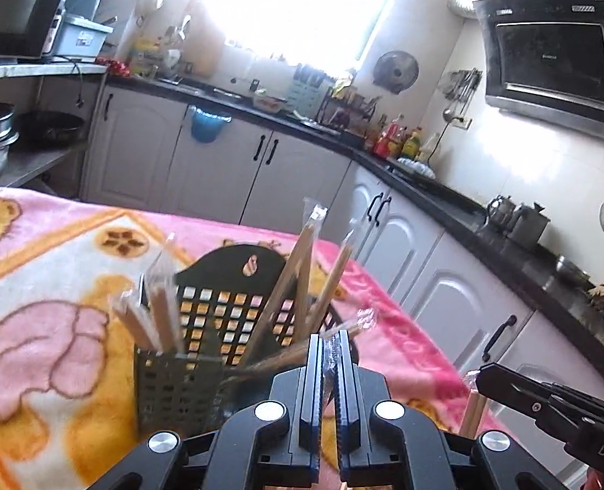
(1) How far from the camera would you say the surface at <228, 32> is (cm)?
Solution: Approximately 171.6 centimeters.
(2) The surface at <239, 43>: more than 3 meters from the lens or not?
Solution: no
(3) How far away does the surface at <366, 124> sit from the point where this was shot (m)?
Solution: Its depth is about 1.965 meters.
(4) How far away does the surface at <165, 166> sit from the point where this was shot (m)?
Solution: It's roughly 1.454 meters from the lens.
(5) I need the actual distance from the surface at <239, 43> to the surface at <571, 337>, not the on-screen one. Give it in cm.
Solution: I get 211.6 centimeters.
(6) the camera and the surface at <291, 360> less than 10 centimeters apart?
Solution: no
